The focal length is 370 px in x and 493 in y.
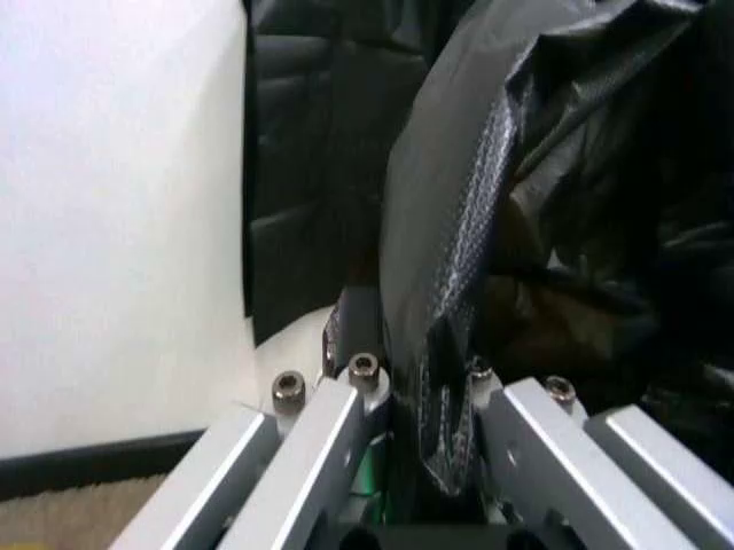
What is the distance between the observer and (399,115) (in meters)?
0.35

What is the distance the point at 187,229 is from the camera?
1.221 ft

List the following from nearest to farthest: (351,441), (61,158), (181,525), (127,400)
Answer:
1. (181,525)
2. (351,441)
3. (61,158)
4. (127,400)

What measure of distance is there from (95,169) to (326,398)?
340 mm

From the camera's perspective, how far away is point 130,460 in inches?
18.40

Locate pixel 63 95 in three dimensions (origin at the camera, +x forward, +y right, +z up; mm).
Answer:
(295, -237, 106)

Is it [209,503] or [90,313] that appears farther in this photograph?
[90,313]

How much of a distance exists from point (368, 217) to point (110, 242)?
0.25m

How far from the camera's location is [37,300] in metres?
0.35

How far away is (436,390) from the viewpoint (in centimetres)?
8.6

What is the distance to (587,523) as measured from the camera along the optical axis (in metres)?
0.06

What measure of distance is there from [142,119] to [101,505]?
36.3 centimetres

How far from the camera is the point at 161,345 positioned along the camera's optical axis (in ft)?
1.37

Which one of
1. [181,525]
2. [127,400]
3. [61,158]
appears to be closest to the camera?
[181,525]

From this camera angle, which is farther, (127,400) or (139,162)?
(127,400)

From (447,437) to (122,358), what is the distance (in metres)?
0.43

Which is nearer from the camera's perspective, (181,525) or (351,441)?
(181,525)

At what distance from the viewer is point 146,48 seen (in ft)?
0.98

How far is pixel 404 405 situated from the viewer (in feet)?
0.30

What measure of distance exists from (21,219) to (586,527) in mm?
425

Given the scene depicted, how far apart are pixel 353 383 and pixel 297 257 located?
0.30m

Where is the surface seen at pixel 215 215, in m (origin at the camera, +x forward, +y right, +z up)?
(0.377, -0.150, 0.044)

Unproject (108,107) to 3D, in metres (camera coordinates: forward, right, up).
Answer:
(0.308, -0.211, 0.104)
